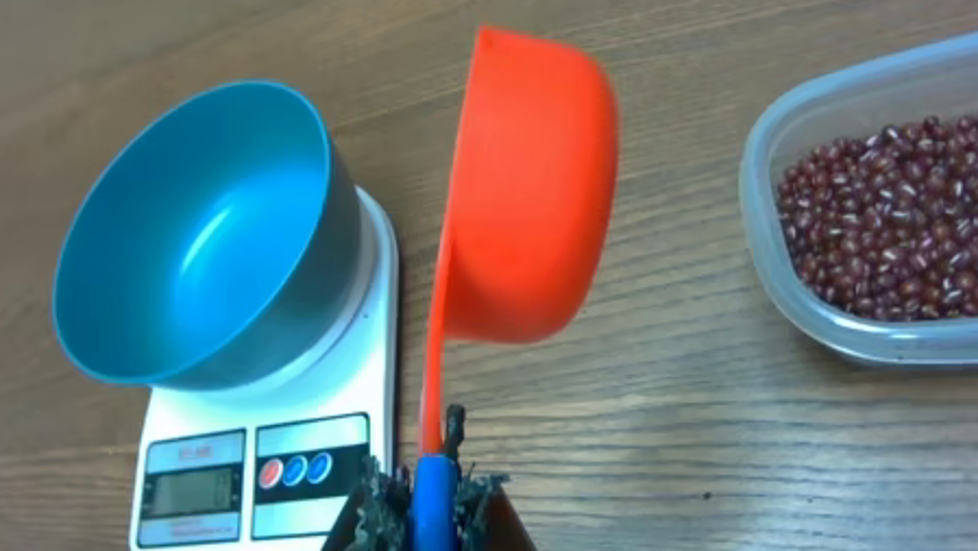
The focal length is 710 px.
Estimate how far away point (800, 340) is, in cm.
30.4
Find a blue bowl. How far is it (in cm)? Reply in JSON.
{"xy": [212, 242], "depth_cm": 42.3}
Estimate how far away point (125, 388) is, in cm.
45.3
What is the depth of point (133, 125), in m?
0.603
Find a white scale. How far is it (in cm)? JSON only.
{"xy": [255, 449], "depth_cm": 36.4}
